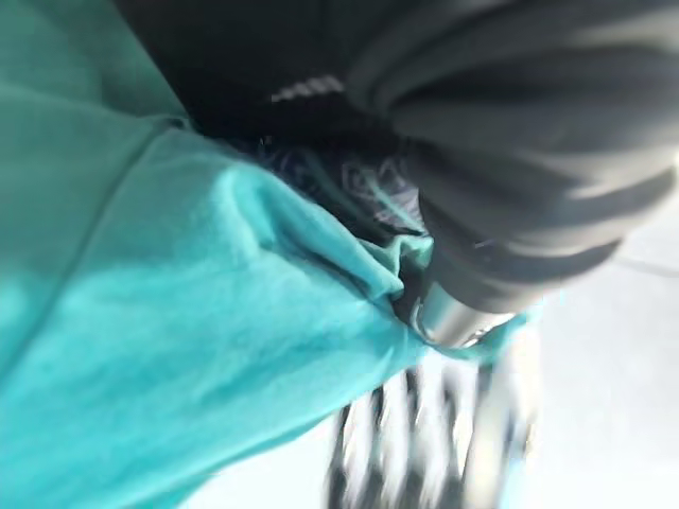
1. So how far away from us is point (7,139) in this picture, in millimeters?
Approximately 110 mm.
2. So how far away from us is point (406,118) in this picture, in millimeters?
Approximately 70 mm.
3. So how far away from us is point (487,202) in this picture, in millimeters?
Approximately 71 mm.
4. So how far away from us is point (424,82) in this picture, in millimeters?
Approximately 62 mm.
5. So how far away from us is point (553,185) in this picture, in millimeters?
Approximately 61 mm.
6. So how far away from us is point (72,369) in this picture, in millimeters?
Approximately 99 mm.
